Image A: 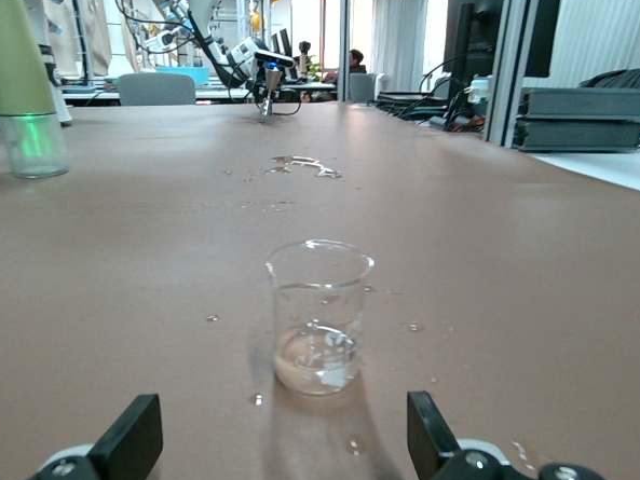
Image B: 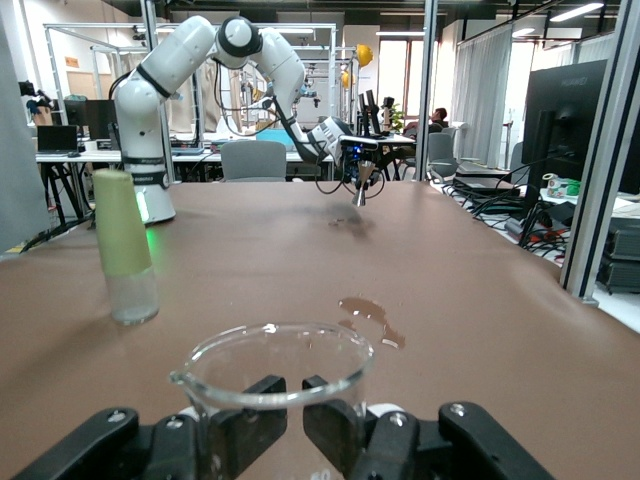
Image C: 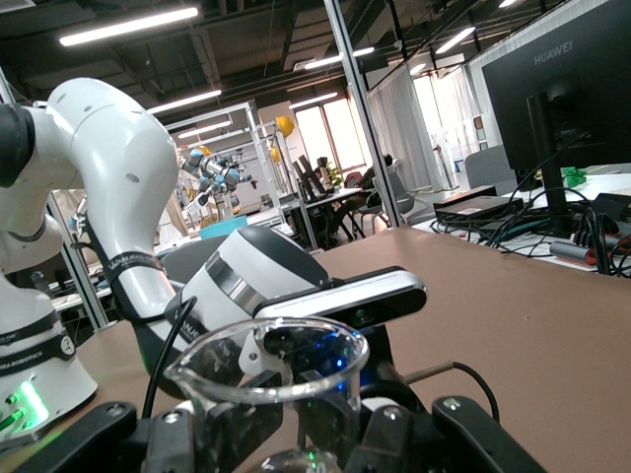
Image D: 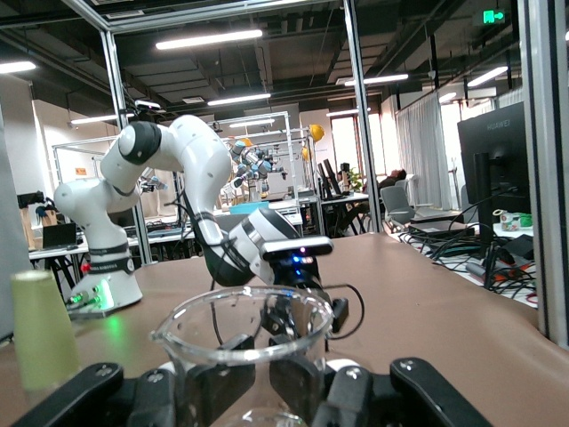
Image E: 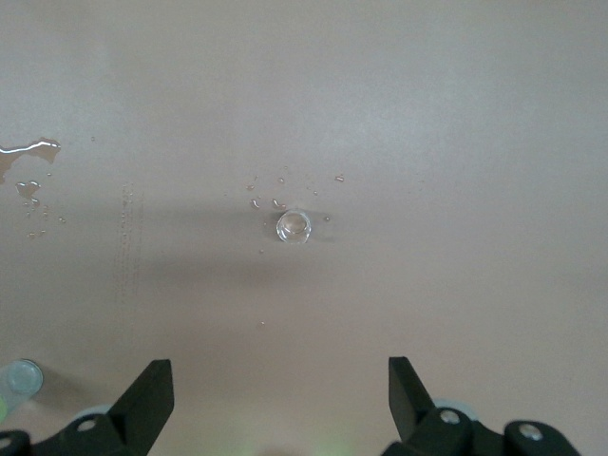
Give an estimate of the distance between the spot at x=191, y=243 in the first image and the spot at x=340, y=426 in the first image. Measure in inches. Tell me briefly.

Roughly 9.4 in in a straight line.

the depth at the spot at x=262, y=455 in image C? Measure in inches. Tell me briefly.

I'd estimate 4.0 in.

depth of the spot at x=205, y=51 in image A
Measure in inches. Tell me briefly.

About 43.4 in.

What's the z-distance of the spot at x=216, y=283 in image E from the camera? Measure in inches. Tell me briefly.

I'd estimate 25.1 in.

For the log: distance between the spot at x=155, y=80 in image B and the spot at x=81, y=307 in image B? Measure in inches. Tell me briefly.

Looks like 25.0 in.

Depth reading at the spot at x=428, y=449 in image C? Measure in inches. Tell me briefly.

The depth is 3.8 in.

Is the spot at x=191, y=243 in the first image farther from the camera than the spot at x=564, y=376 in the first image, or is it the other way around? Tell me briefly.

The spot at x=191, y=243 in the first image, I'd say.

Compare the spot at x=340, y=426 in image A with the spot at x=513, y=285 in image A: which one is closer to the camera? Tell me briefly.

The spot at x=340, y=426 in image A is the nearer one.

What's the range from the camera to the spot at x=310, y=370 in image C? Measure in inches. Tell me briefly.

I'd say 5.6 in.

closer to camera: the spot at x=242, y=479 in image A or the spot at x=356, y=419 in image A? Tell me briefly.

The spot at x=242, y=479 in image A is the nearer one.

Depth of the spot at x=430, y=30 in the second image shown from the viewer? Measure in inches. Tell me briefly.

Looks like 62.5 in.

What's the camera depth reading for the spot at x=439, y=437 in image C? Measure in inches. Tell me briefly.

Roughly 3.9 in.

